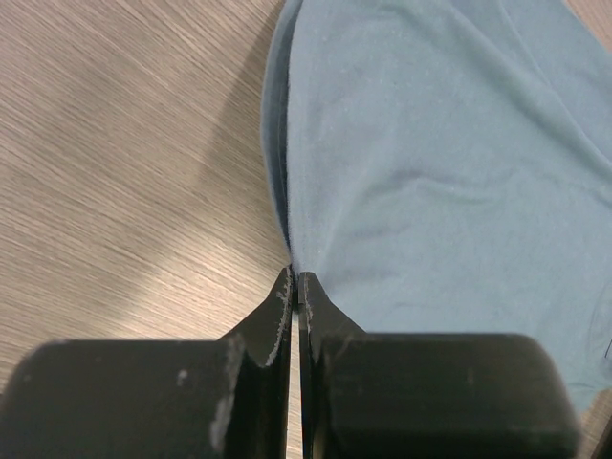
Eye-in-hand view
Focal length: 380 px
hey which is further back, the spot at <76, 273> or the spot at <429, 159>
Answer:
spot at <429, 159>
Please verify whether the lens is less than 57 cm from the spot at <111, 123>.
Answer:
Yes.
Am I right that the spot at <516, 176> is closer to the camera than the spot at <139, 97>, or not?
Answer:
No.
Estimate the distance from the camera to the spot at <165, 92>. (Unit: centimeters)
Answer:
25.7
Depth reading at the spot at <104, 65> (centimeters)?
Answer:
24.0
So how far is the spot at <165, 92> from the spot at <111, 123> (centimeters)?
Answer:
4.2
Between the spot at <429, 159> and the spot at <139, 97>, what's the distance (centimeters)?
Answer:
25.1
